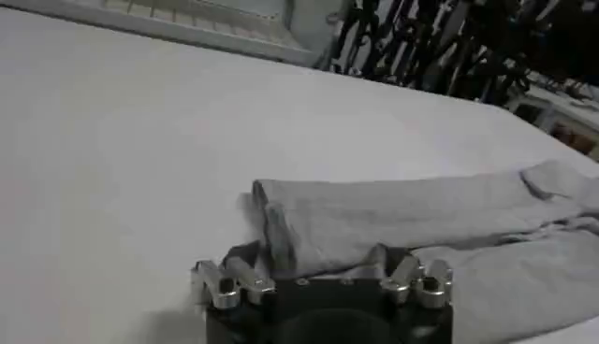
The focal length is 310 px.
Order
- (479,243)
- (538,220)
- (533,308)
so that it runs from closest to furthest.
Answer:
(533,308), (479,243), (538,220)

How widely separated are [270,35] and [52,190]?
0.997 meters

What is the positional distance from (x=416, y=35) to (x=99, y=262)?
1.382m

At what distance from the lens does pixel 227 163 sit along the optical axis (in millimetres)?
306

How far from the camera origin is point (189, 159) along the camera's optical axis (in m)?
0.296

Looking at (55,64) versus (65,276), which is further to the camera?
(55,64)

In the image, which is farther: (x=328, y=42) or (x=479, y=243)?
(x=328, y=42)

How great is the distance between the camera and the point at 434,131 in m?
0.555

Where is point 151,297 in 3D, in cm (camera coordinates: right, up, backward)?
(-8.9, -7.2, -18.2)

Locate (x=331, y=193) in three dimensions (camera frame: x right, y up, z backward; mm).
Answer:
(30, -17, -298)

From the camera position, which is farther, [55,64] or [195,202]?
[55,64]

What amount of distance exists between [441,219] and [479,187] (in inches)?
5.23

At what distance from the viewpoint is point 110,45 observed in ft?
1.517

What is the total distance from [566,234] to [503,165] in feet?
0.638

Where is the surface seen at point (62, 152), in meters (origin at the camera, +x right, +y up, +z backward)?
(-0.199, 0.019, -0.256)

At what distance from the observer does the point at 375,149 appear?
1.401ft

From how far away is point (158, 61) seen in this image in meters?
0.465

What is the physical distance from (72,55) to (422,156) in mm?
498

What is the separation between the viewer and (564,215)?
1.216ft

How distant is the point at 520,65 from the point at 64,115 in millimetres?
1779

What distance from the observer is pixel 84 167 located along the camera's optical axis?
25.0 centimetres

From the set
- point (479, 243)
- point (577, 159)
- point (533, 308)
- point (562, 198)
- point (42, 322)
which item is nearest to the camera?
point (42, 322)

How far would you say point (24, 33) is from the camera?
415mm
